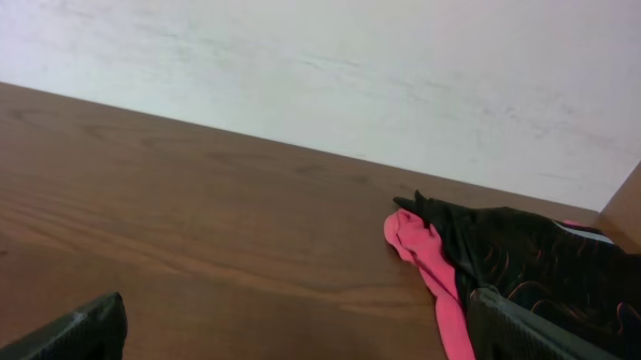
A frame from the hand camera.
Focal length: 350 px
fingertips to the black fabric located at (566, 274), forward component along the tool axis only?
Roughly 24.6 centimeters.
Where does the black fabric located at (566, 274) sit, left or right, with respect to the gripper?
Right, I think.
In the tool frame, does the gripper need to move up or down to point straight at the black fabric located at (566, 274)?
Move the gripper down.
